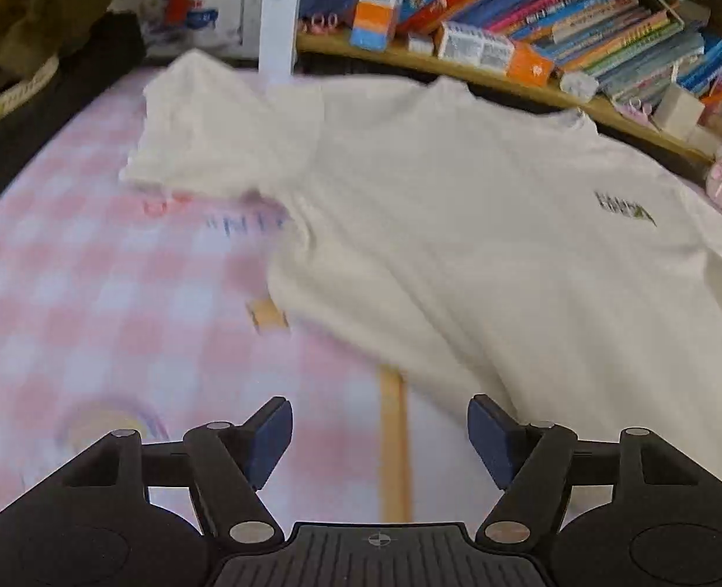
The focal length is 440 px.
depth at point (167, 368) = 20.9 centimetres
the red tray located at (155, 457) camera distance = not in the image
camera proximity point (295, 354) vs point (548, 116) = point (295, 354)
wooden shelf position in the image = (497, 78)
